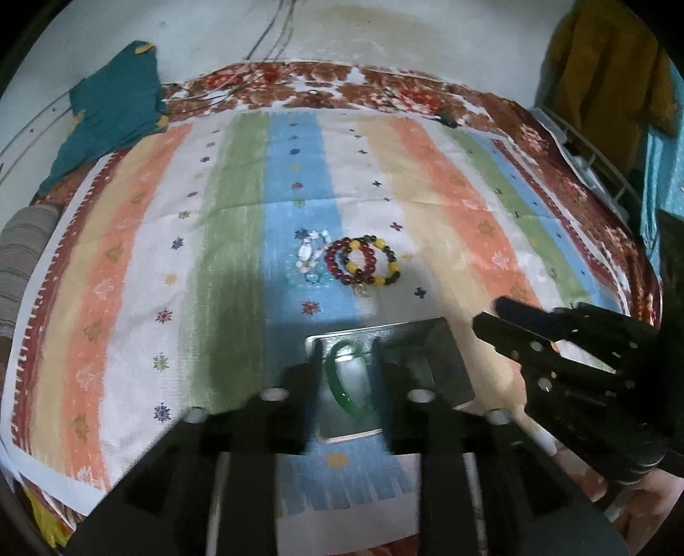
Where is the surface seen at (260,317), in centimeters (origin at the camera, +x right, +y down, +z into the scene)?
(-9.7, 4.0, 28.5)

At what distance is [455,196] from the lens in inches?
18.40

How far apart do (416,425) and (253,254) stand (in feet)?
1.016

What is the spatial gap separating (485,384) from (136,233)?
549 millimetres

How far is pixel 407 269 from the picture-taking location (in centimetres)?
35.3

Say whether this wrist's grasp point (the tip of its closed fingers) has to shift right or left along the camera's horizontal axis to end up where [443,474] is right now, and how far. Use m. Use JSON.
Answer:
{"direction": "right", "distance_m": 0.023}

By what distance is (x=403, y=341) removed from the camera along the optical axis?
0.259 meters

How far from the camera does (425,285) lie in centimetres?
34.2

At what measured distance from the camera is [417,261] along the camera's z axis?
1.188 feet

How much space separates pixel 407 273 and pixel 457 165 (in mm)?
381

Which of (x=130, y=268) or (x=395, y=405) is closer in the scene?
(x=395, y=405)

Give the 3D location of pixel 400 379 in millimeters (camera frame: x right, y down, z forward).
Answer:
(20, 36, 92)

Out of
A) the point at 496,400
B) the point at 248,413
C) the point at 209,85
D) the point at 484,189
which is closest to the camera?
the point at 248,413

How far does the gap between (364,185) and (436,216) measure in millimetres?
135

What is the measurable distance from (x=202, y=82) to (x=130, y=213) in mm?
650

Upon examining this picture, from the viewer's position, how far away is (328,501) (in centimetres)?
17.1

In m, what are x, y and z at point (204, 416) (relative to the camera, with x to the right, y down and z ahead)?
(-0.045, 0.042, 0.066)

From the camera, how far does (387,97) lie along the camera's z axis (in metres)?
0.701

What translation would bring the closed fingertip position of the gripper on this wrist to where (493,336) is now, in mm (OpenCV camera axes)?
(86, -3, 4)

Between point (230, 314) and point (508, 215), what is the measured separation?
552mm

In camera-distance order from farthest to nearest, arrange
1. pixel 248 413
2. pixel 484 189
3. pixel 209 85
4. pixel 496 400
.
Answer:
pixel 209 85 > pixel 484 189 > pixel 496 400 > pixel 248 413

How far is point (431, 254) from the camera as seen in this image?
37.3cm

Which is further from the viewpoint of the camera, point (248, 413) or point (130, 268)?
point (130, 268)

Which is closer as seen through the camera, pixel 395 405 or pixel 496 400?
pixel 395 405

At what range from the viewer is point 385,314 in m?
0.314

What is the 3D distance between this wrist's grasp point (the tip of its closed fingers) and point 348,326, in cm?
17.0

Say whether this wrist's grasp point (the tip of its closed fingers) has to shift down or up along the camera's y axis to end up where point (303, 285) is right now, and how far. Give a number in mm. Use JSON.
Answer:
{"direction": "up", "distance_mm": 32}
